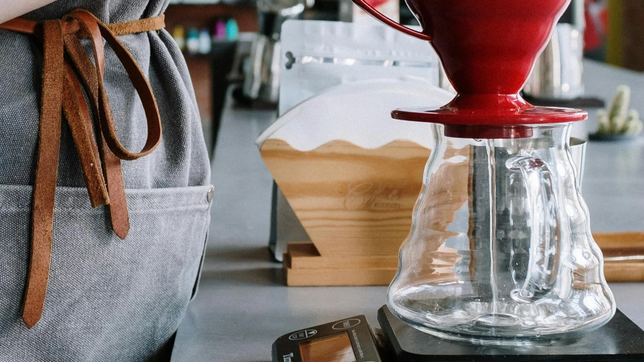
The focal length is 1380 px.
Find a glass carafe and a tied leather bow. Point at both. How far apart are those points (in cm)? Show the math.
Glass carafe: at (502, 241), depth ≈ 70.6 cm
Tied leather bow: at (82, 125), depth ≈ 76.5 cm
Offset in the image plane ≈ 22.7 cm
Depth offset = 76.5 − 70.6 = 5.9 cm
Total distance = √(offset in the image plane² + depth offset²) = √(22.7² + 5.9²) = 23.5 cm
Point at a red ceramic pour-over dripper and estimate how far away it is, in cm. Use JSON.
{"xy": [484, 25], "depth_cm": 67.4}
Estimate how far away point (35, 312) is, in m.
0.736
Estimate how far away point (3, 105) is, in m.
0.761
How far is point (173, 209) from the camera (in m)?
0.801
